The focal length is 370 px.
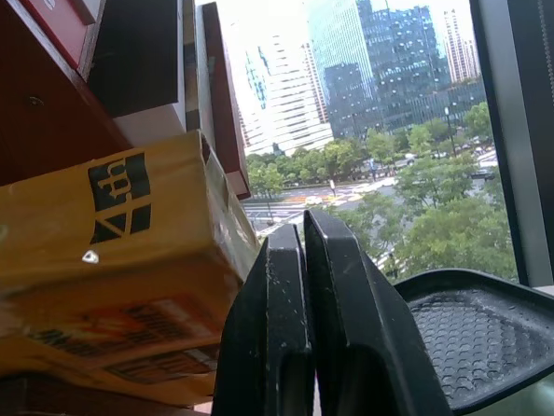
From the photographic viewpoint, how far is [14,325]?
96 mm

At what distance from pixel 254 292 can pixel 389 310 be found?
25 millimetres

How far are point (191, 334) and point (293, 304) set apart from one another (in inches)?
2.66

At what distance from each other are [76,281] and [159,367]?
0.068m

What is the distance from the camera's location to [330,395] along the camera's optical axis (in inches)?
2.53

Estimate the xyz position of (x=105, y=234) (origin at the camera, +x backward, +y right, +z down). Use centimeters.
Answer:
(-9.1, -4.3, 0.7)

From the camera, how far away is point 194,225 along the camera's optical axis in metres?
0.089

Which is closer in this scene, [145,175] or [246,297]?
[246,297]

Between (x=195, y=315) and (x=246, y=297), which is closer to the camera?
(x=246, y=297)

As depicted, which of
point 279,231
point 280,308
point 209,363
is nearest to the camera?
point 280,308

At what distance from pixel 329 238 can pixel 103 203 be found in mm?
60

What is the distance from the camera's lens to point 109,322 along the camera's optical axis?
102 millimetres

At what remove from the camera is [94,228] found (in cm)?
9.2

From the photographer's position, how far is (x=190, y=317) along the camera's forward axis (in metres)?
0.109

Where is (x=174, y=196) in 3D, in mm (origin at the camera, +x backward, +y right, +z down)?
(-94, -26, -3)

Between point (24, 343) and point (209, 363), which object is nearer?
point (24, 343)

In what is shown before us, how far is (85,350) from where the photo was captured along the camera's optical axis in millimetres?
114

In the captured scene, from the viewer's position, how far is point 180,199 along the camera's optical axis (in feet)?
0.307

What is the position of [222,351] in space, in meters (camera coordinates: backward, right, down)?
(-0.062, -0.009, 0.025)

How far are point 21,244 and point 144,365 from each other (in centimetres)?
6.6

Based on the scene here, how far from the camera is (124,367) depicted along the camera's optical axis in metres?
0.132

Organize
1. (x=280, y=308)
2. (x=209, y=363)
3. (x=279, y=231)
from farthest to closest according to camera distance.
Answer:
(x=209, y=363) → (x=279, y=231) → (x=280, y=308)
